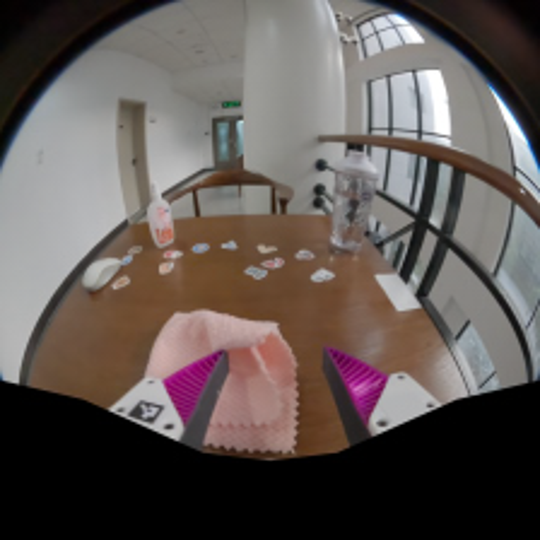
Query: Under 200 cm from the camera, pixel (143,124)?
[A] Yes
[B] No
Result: B
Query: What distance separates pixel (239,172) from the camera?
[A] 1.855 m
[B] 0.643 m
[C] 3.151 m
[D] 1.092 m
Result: D
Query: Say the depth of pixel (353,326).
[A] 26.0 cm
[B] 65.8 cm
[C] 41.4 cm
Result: A
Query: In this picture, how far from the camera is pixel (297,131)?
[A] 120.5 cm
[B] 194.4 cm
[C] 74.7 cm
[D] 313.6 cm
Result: A
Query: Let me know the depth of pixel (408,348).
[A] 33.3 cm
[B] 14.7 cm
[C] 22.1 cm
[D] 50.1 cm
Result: C
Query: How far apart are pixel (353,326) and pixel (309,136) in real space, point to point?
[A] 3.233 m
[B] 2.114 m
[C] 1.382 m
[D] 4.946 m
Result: C
